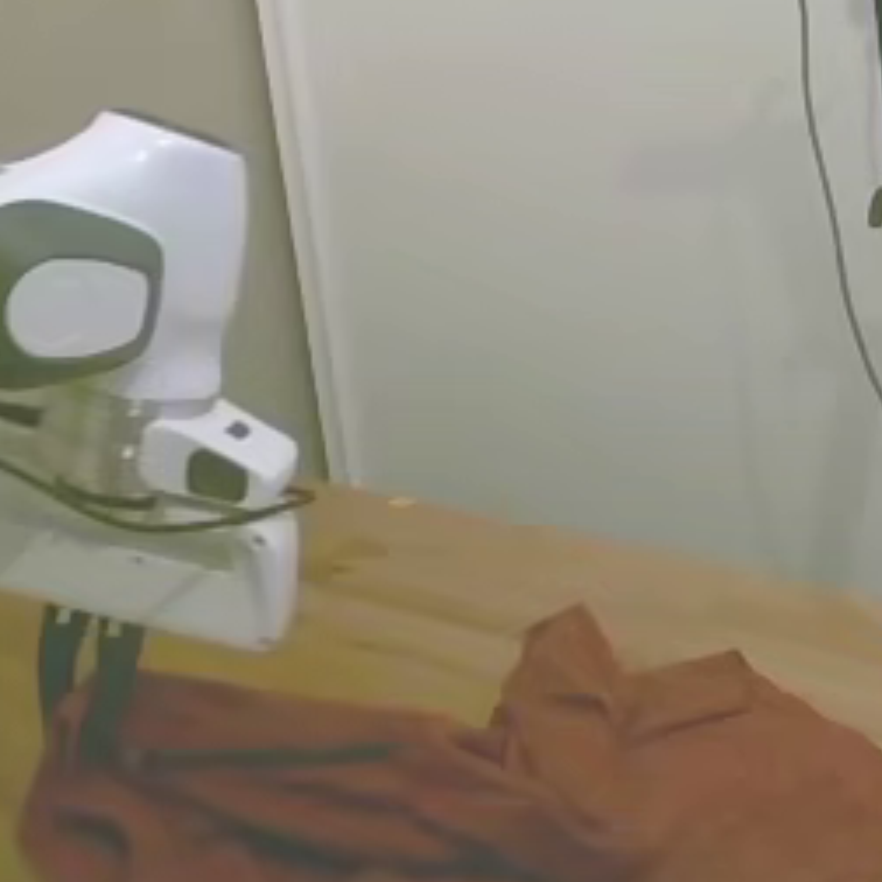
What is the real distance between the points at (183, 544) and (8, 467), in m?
0.098
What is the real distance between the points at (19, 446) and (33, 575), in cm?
6.7
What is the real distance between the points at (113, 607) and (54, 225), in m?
0.221
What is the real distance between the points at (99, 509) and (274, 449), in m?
0.091
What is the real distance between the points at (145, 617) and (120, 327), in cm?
17.3
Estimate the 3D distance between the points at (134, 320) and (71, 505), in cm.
13.2
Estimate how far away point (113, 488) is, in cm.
68.1
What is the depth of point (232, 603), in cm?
69.4
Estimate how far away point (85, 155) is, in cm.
62.9
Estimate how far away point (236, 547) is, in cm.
68.9
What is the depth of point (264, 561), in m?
0.681
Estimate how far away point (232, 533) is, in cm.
68.6
